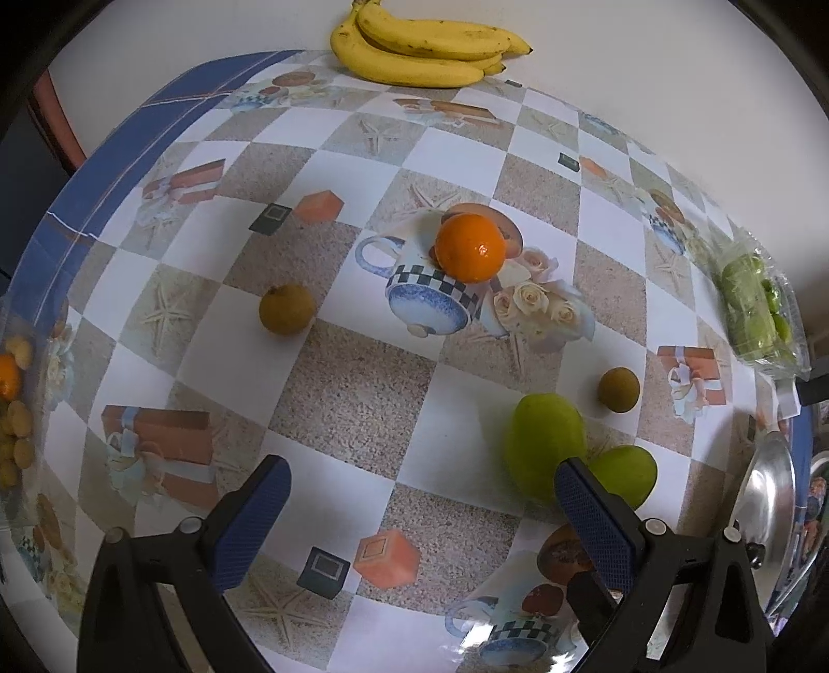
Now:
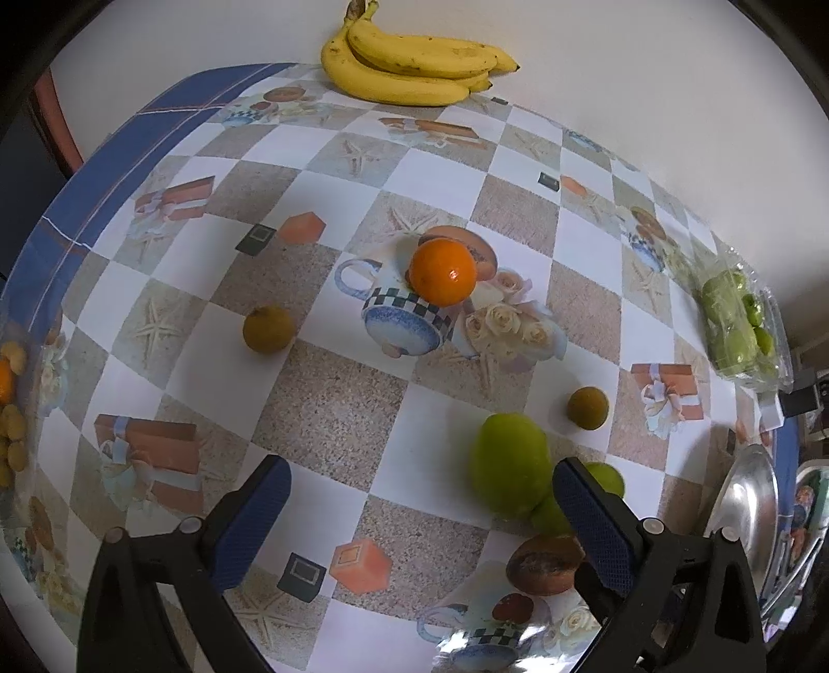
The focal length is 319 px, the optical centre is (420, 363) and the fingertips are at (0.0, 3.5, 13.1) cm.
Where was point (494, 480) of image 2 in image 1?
[527, 465]
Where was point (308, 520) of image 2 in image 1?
[330, 511]
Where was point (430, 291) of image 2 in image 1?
[458, 267]
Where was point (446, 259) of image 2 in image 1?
[474, 234]
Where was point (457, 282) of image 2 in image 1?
[486, 257]
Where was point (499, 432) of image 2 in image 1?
[533, 413]
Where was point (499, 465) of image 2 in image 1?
[533, 448]
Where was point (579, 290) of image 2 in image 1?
[604, 270]
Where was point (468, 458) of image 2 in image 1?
[500, 442]
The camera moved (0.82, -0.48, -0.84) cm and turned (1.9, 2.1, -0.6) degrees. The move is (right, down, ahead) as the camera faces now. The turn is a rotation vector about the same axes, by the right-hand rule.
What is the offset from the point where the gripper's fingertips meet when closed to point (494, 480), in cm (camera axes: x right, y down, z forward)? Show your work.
Same point in image 1: (527, 465)
Lens distortion: too large to triangulate
Depth ≈ 13.0 cm
Right of the camera ≈ 3.2 cm
Down from the camera ≈ 5.1 cm
Offset = (right, down, depth) - fingertips = (3.2, 5.1, 13.0) - (0.0, 3.5, 13.1) = (3.2, 1.6, -0.1) cm
Is that point where the fingertips would close? maybe
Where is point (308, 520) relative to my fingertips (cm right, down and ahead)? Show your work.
Same point in image 1: (330, 511)
Lens distortion: too large to triangulate
Depth ≈ 13.6 cm
Right of the camera ≈ -5.5 cm
Down from the camera ≈ 7.7 cm
Offset = (right, down, depth) - fingertips = (-5.5, 7.7, 13.6) - (0.0, 3.5, 13.1) = (-5.5, 4.2, 0.5) cm
Is that point where the fingertips would close? no
